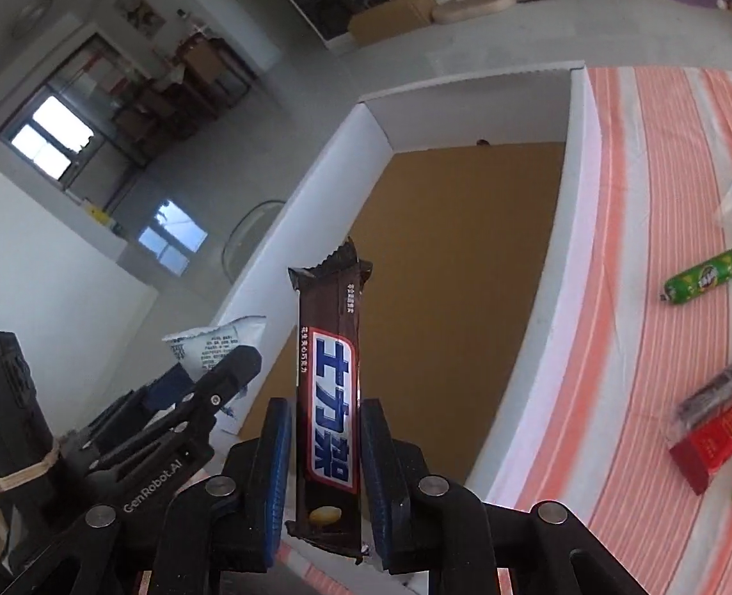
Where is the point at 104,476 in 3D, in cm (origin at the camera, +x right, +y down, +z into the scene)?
(-11.1, 7.9, 13.1)

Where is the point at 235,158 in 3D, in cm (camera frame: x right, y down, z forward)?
(-92.1, -101.5, 262.3)

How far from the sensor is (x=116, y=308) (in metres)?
1.761

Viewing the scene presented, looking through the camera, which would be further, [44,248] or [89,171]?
[89,171]

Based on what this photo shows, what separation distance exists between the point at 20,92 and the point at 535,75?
5.267 meters

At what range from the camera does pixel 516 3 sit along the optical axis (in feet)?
6.042

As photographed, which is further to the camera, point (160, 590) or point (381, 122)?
point (381, 122)

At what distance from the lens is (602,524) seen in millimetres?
192

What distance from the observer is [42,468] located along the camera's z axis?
11.7cm

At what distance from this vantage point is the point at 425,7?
2.148m

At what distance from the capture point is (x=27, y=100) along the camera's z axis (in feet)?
9.422

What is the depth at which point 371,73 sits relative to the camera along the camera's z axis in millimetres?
2227

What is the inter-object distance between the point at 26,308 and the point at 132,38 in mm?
3984

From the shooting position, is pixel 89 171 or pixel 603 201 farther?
pixel 89 171

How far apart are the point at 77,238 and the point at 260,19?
3312 mm

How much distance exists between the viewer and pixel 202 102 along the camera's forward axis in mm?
3418

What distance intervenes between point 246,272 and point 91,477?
0.298 m
